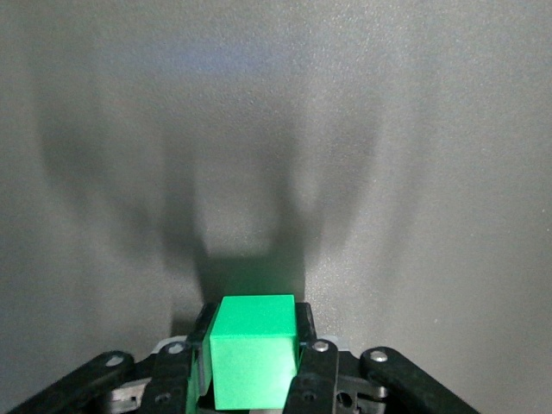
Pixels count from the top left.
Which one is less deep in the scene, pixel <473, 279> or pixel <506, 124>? Pixel <506, 124>.
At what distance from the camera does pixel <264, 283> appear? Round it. 6 inches.
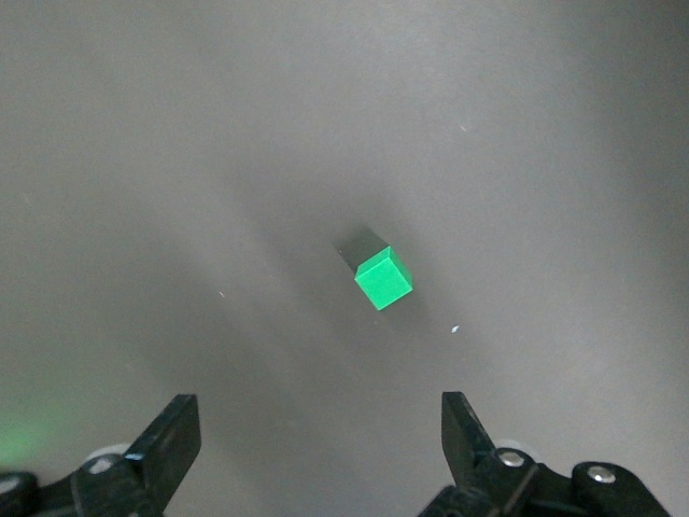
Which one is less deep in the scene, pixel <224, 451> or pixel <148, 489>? Pixel <148, 489>.
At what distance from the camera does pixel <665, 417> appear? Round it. 16 inches.
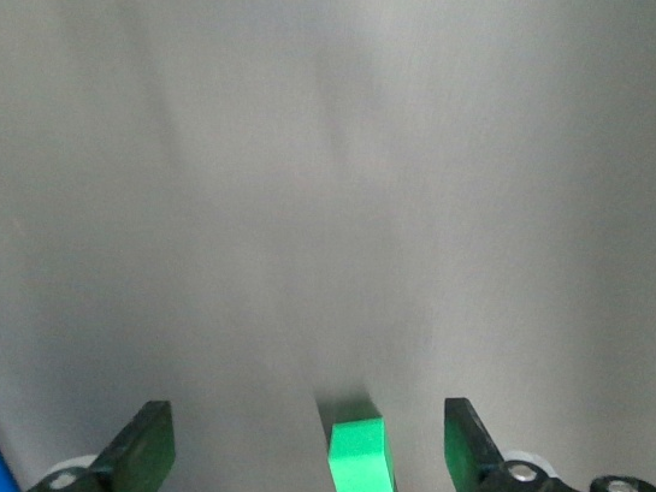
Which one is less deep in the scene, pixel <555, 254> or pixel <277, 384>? Pixel <555, 254>.
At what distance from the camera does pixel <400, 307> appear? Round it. 11 inches.
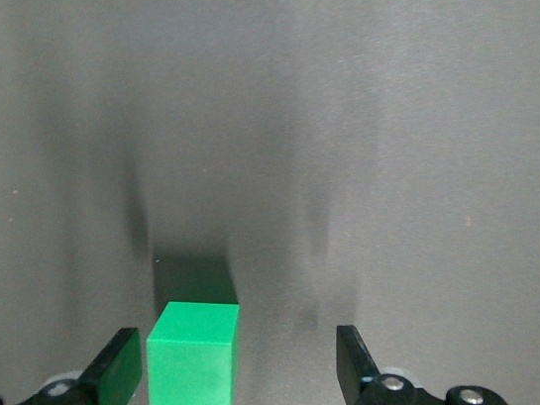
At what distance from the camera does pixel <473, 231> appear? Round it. 7 inches.
